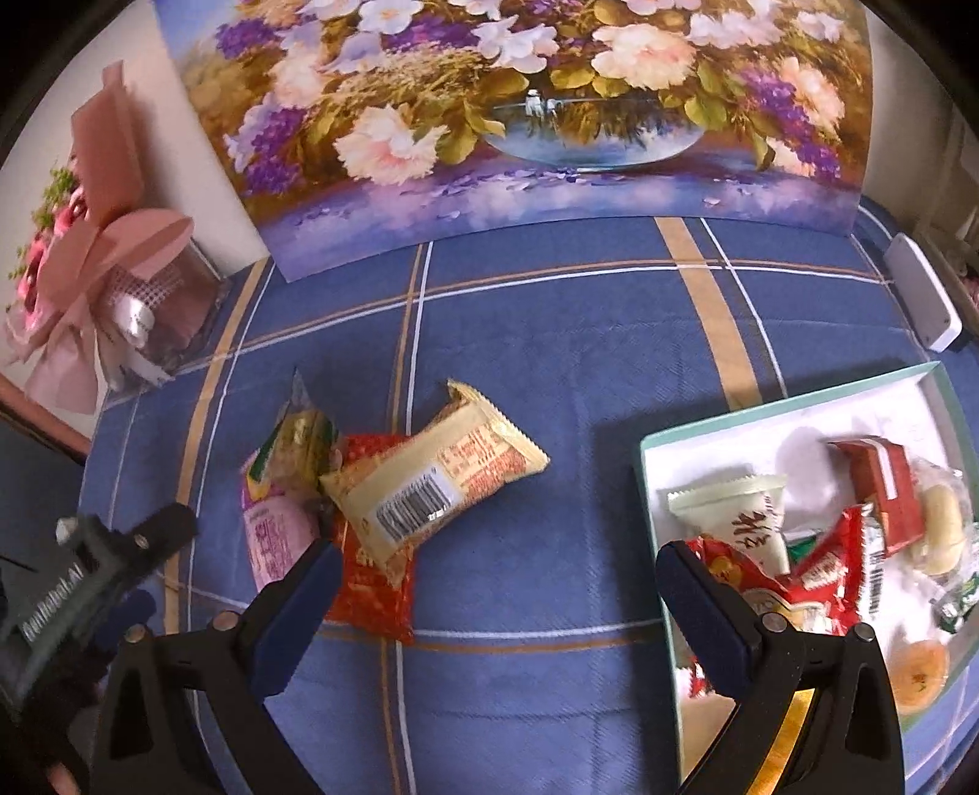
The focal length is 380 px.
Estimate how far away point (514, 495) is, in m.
0.196
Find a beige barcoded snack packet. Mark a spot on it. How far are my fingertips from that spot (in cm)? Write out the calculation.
Where the fingertips would meet: pixel (498, 533), depth ~ 12.9 cm
Beige barcoded snack packet: pixel (399, 495), depth ~ 16.2 cm
Ahead = object depth - fingertip depth = 16.2 - 12.9 = 3.3 cm
Right of the fingertips ~ -4.4 cm
Down from the fingertips ~ -0.7 cm
Total distance = sqrt(ahead**2 + right**2 + down**2) = sqrt(3.3**2 + (-4.4)**2 + (-0.7)**2) = 5.5 cm
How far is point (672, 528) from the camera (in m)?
0.168
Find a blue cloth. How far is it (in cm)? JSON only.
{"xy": [535, 680], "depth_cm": 15.6}
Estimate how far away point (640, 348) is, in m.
0.216
